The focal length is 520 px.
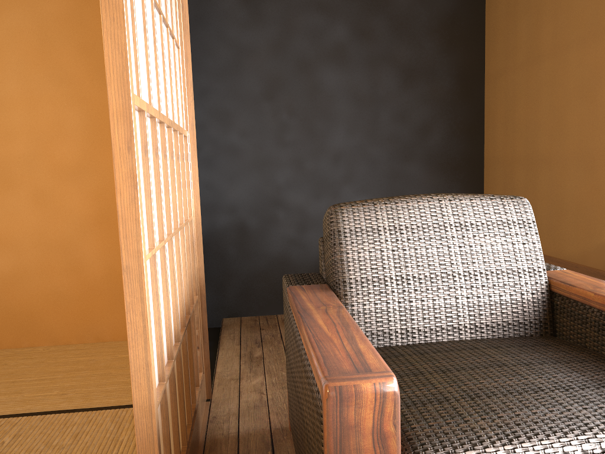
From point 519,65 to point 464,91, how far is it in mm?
422

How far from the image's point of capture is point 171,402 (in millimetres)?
1279

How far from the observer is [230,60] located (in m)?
2.94

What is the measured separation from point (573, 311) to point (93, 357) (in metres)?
2.10

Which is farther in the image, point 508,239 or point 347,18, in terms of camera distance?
point 347,18

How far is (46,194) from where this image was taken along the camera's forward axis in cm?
263

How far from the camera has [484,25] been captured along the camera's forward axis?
3.07 metres

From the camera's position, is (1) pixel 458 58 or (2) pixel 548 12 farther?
(1) pixel 458 58

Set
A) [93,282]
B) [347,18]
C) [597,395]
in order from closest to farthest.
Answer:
[597,395]
[93,282]
[347,18]

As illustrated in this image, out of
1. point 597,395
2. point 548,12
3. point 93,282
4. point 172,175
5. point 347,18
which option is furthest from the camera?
point 347,18

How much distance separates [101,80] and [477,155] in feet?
7.03

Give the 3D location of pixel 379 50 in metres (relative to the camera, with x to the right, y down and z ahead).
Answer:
(0.44, -1.08, 3.02)

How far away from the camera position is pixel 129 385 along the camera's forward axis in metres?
2.17

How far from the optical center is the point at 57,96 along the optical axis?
8.45ft

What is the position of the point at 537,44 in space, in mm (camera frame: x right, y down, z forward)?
(1142, -940, 2547)

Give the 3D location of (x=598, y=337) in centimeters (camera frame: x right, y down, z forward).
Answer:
(74, 25, 130)

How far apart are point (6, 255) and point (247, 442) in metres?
1.73

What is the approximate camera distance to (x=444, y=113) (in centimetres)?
311

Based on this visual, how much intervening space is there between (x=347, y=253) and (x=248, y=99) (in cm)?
179

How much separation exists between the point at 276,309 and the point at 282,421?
135cm

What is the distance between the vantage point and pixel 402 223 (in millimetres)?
1487

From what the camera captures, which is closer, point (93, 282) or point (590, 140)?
point (590, 140)

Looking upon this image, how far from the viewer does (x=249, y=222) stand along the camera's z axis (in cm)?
306
